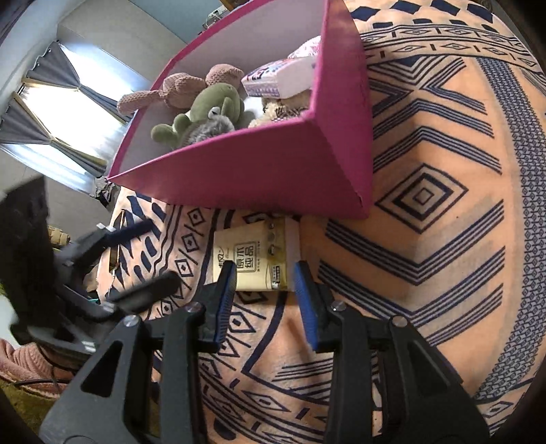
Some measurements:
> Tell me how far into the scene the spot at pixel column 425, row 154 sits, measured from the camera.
That's 0.117m.
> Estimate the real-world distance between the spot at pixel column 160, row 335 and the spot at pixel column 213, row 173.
Somewhere around 0.087m.
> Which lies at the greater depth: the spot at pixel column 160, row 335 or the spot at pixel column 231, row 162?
The spot at pixel column 231, row 162, I'd say.
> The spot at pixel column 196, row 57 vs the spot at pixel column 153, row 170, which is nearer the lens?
It looks like the spot at pixel column 153, row 170 is nearer.
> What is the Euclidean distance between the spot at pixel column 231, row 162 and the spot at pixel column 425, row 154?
0.137m
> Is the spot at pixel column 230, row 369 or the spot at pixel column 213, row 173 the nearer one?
The closer one is the spot at pixel column 213, row 173.
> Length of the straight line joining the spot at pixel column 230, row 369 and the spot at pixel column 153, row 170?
Around 0.183m.
